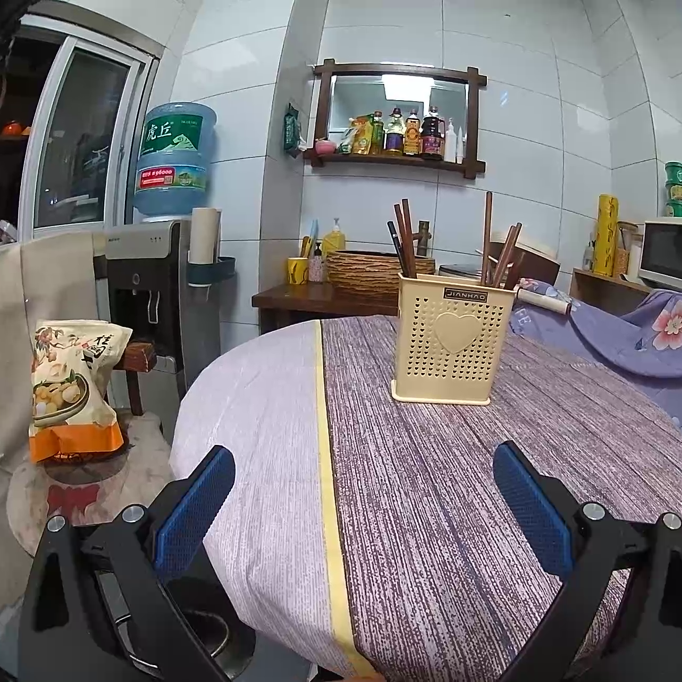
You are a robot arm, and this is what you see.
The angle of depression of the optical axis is 18 degrees.
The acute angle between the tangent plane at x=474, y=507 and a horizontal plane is 0 degrees.
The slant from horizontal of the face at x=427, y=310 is 89 degrees.
